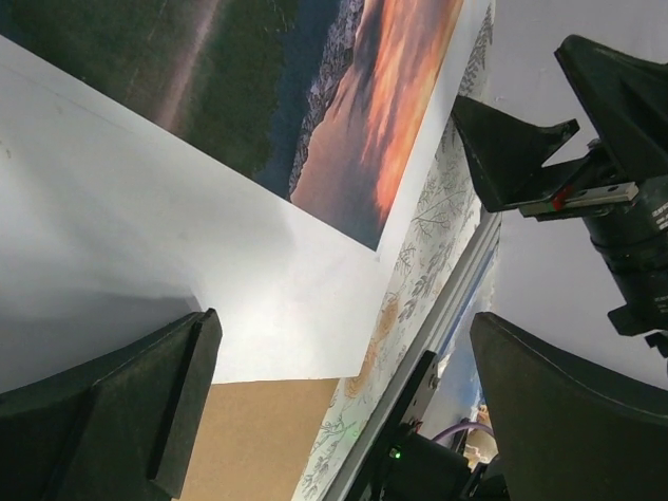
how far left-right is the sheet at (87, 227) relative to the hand left by 2.4 inches
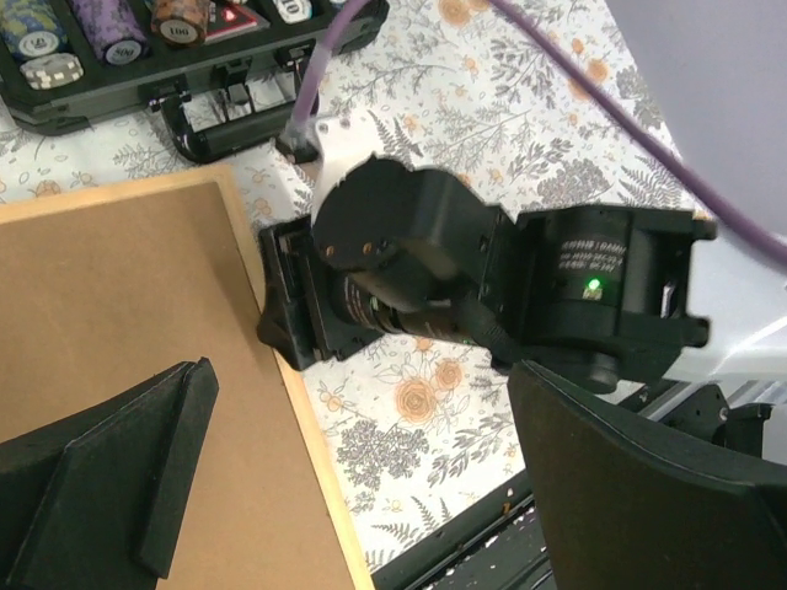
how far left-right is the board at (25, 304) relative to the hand left by 9.8 inches
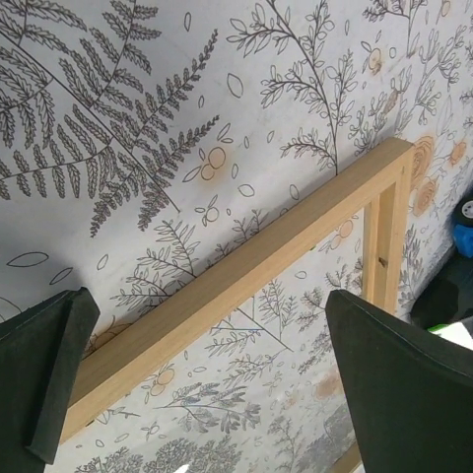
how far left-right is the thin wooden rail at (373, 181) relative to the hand right by 3.3 inches
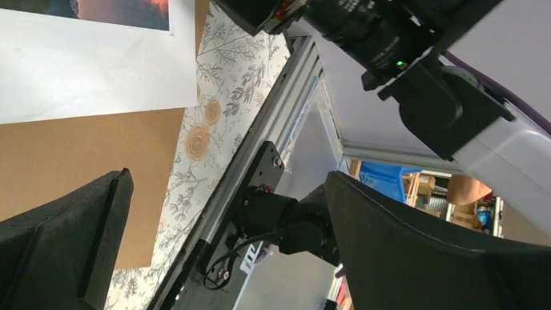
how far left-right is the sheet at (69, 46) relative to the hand left by 4.6 inches
